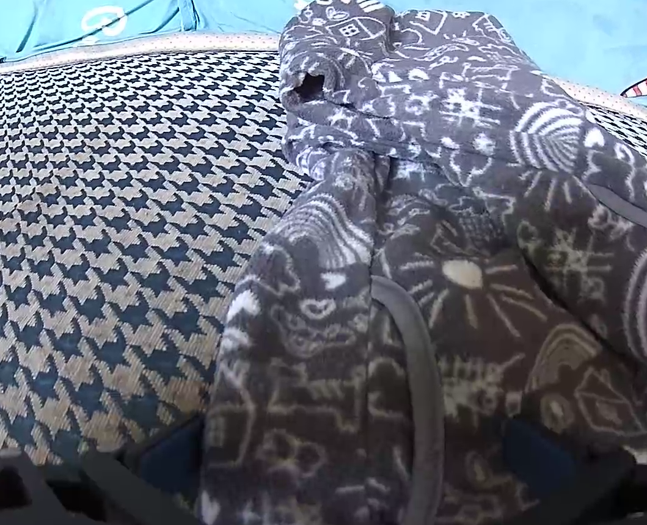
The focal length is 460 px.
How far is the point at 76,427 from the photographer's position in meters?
0.146

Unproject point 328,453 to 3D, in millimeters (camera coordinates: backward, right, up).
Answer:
(-122, 1, -55)

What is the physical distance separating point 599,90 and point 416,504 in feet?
1.755

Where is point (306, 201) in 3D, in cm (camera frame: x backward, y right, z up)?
(-21.1, -0.8, 2.8)

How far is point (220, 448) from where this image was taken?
12.2cm

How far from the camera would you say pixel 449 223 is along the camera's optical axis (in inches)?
8.23

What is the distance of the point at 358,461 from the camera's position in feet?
0.399

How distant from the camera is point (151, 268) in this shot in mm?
215

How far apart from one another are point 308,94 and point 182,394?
0.594 feet

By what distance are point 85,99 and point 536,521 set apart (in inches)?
18.71

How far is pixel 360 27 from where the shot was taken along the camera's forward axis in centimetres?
31.6

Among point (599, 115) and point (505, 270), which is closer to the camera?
point (505, 270)

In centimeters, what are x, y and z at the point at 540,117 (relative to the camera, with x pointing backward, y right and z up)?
(-20.1, 10.6, 7.5)

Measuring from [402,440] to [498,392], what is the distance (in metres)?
0.040

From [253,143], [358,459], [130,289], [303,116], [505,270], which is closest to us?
[358,459]

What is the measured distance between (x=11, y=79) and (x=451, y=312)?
0.650 meters

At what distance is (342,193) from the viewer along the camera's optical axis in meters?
0.215

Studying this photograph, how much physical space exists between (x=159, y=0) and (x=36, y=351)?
0.504m

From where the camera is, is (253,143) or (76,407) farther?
(253,143)

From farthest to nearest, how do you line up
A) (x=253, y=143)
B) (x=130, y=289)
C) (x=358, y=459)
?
(x=253, y=143) > (x=130, y=289) > (x=358, y=459)

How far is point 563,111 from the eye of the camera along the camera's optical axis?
20.4 centimetres

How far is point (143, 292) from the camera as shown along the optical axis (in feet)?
0.658

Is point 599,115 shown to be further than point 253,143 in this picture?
Yes
